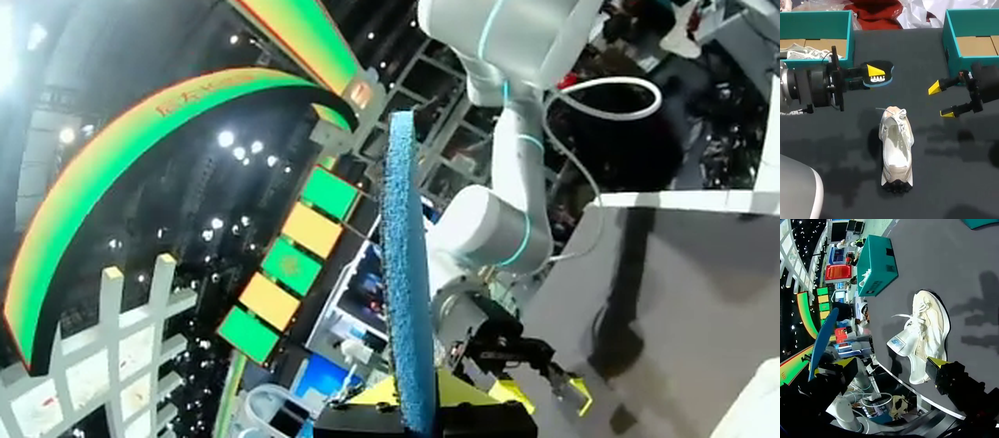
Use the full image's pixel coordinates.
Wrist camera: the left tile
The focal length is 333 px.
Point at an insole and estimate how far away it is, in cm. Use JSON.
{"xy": [404, 316], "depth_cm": 8.0}
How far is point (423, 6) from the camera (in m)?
0.286
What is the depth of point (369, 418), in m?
0.085
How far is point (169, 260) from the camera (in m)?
4.574
